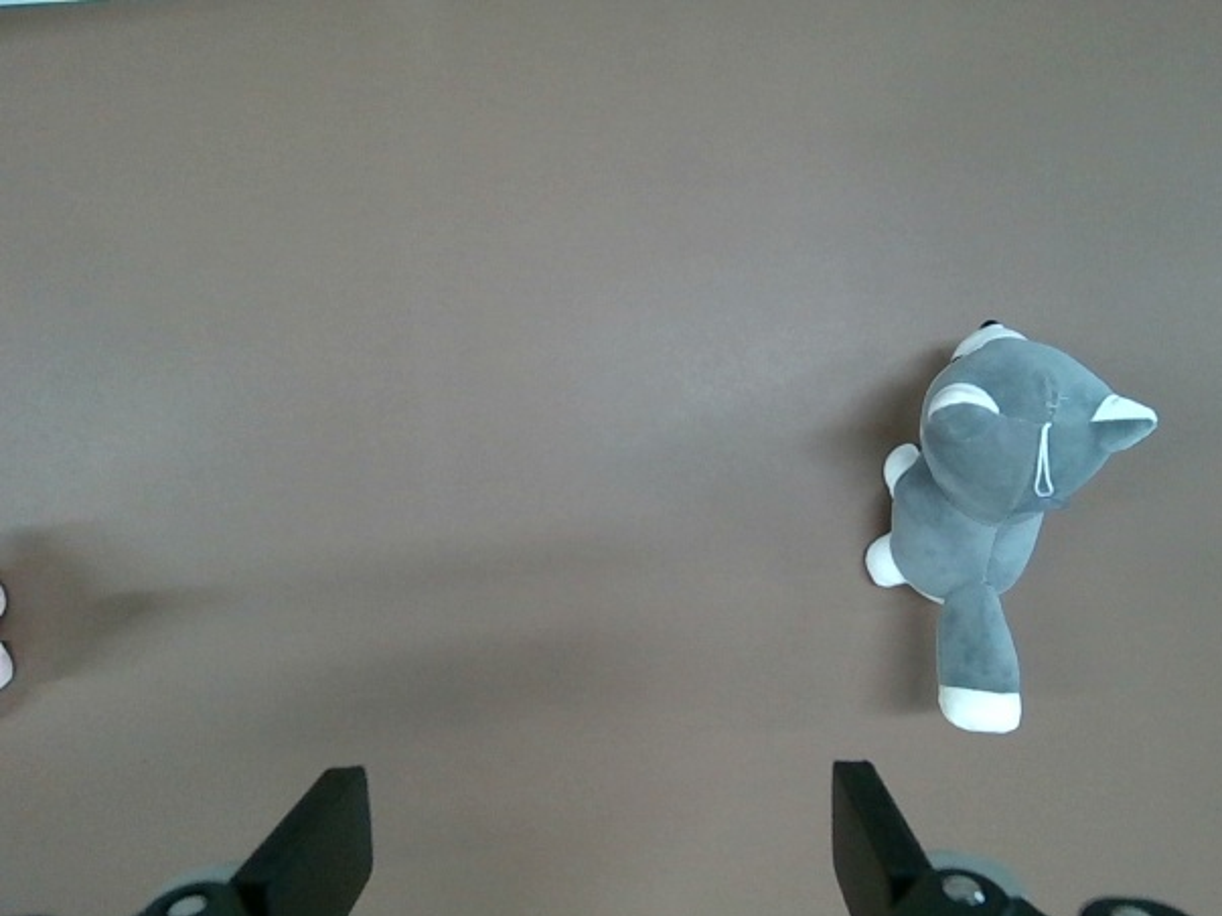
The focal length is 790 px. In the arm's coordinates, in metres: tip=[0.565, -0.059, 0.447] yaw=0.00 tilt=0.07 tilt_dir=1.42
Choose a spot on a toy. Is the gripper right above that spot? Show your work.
Toy: at (1020, 424)
Where the gripper would land: (628, 538)
Gap right in the picture: about 0.238 m
Gap up in the picture: about 0.082 m
Picture right, in the arm's axes = (cos(yaw), sin(yaw)) = (cos(0.00), sin(0.00)) = (1.000, 0.000)
Picture up, in the arm's axes = (-sin(yaw), cos(yaw)) = (0.000, 1.000)
Move = gap right * picture right + gap up * picture up = 0.238 * (1.000, 0.000) + 0.082 * (0.000, 1.000) = (0.238, 0.082) m
Goal = tip + move = (0.565, -0.059) + (0.238, 0.082) = (0.803, 0.023) m
Length of the move = sqrt(0.238^2 + 0.082^2) = 0.252 m
Lined up (within 0.02 m)? 0.252 >= 0.02, so no
